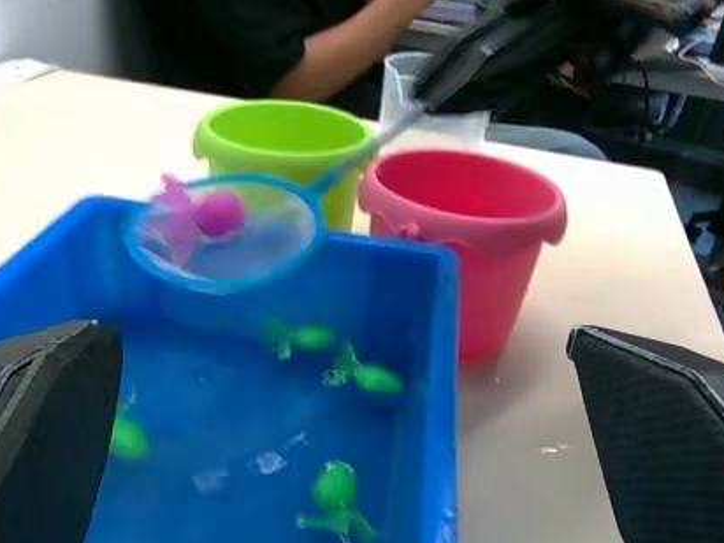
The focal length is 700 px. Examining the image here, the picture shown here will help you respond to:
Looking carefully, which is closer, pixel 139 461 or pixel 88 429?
pixel 88 429

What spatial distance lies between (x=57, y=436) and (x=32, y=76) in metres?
0.828

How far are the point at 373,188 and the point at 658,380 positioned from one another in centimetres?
26.8

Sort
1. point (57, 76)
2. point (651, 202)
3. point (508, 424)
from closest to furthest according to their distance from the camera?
point (508, 424)
point (651, 202)
point (57, 76)

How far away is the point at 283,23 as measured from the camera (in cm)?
96.5

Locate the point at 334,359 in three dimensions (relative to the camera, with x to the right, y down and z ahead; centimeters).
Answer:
(-1.5, 4.4, 34.2)

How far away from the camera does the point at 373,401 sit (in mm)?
325

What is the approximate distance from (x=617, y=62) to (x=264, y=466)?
0.781ft

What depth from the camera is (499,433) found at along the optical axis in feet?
1.093

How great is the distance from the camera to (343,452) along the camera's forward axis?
0.291 metres

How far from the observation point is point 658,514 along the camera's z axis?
0.079 metres

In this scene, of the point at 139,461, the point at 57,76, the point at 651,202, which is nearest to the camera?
the point at 139,461

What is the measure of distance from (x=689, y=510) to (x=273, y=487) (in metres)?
0.217

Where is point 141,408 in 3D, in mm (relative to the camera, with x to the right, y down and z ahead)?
(-100, 62, 305)

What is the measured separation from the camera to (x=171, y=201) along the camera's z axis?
29.3cm

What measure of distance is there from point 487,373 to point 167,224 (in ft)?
0.621

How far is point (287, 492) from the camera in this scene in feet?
0.878

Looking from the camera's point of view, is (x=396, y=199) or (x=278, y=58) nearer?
(x=396, y=199)

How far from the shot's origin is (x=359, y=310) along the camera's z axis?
13.02 inches

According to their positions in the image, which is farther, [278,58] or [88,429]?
[278,58]

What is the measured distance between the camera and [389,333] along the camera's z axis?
0.334 meters

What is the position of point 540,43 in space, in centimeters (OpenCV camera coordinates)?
(7.4, -9.6, 30.1)

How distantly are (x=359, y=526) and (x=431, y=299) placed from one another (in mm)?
101
